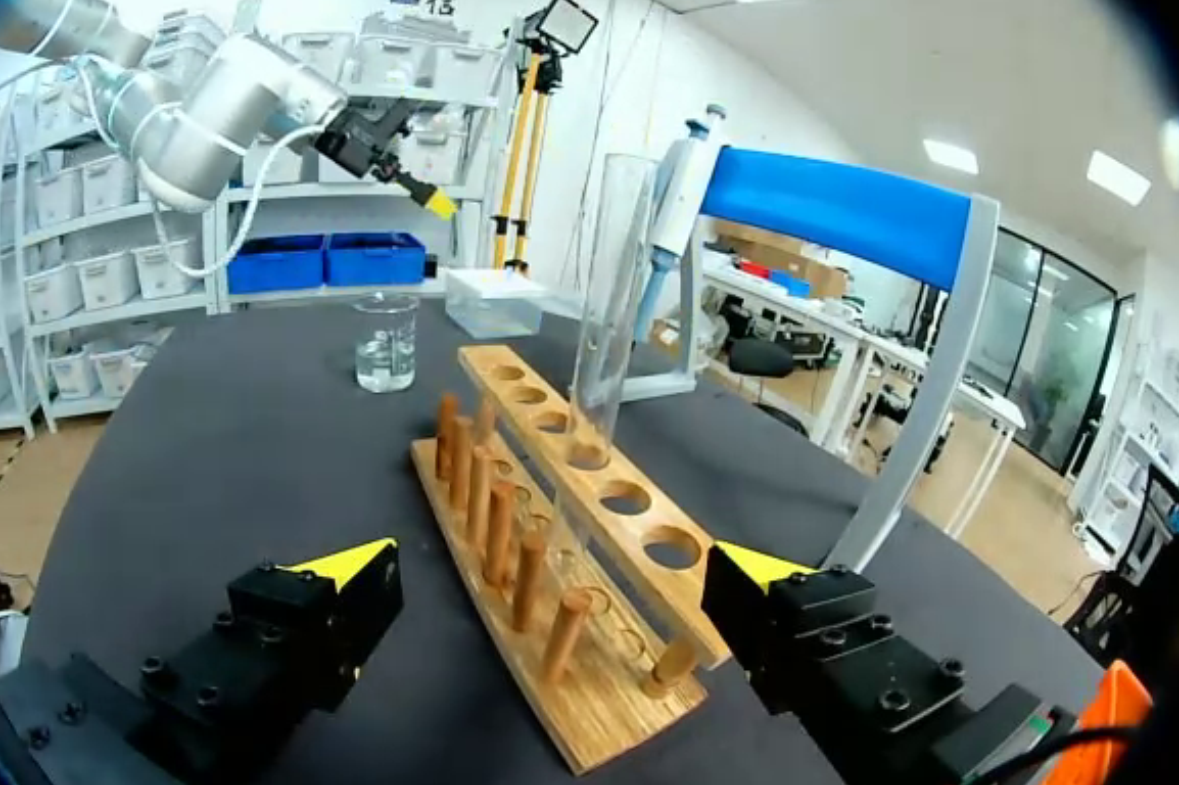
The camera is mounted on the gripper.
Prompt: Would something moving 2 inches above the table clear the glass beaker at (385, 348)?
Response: No.

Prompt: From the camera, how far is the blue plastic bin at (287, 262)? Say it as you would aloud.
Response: Fifty-four inches.

